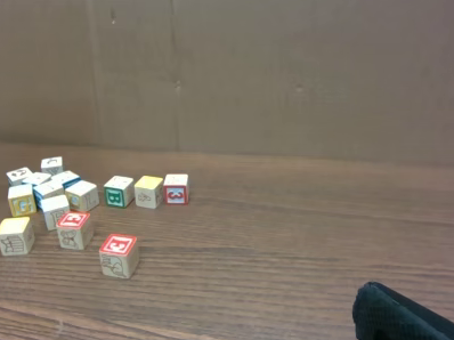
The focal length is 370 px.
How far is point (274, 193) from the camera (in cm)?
50.8
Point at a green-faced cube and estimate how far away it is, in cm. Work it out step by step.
Position in the image: (119, 186)
Edge pixels: (119, 176), (119, 207)
Size in the image = 207 - 176 = 31 px
True size ≈ 4.1 cm
Distance = focal length * true size / size in the image = 370 * 4.1 / 31 = 48.9 cm
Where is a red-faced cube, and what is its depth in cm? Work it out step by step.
Position in the image: (177, 180)
Edge pixels: (176, 175), (176, 203)
Size in the image = 203 - 175 = 28 px
True size ≈ 3.8 cm
Distance = focal length * true size / size in the image = 370 * 3.8 / 28 = 50.2 cm
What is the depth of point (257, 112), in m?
0.593
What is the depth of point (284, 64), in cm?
55.1
